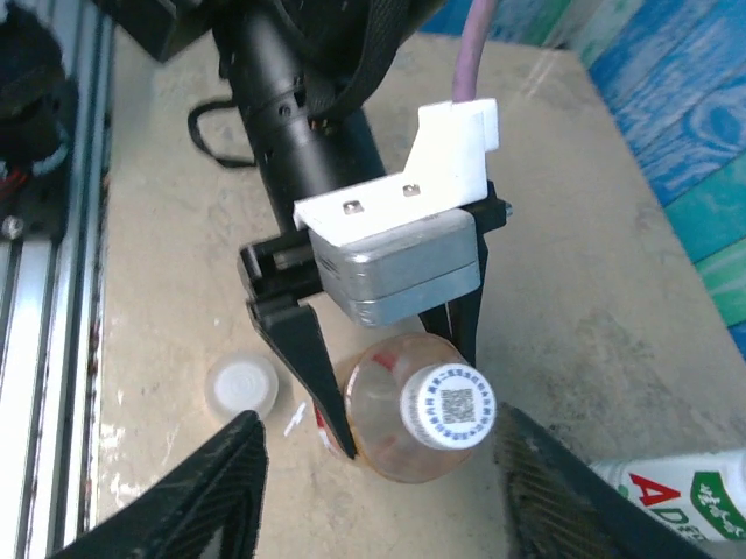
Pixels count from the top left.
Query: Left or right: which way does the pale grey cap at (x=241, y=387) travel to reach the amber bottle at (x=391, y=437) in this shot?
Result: right
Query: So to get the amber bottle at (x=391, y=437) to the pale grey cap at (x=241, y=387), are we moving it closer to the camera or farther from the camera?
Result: farther
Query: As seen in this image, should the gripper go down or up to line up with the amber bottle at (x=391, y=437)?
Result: down
